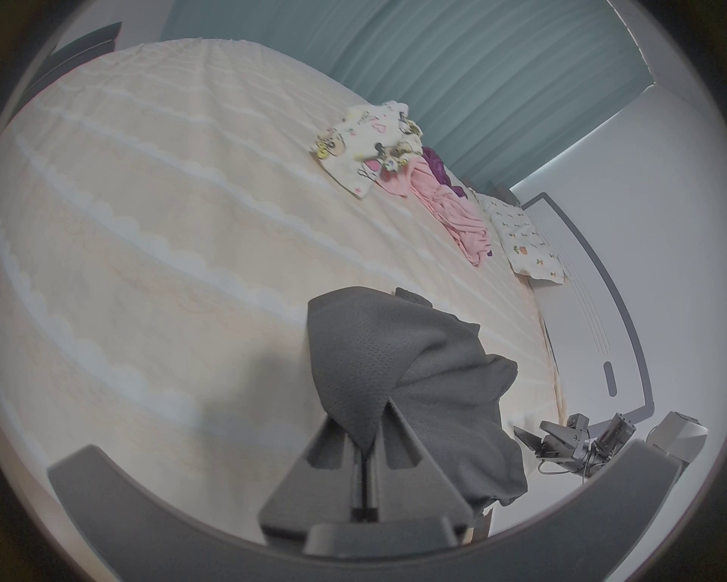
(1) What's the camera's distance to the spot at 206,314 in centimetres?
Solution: 9.5 cm
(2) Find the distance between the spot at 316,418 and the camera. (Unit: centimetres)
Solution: 10.9 cm
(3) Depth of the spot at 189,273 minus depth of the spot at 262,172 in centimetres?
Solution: -6.6 cm
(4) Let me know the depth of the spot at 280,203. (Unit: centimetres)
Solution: 16.0 cm
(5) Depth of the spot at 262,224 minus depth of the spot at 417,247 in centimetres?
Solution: -13.5 cm
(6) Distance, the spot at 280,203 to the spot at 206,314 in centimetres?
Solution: 11.4 cm
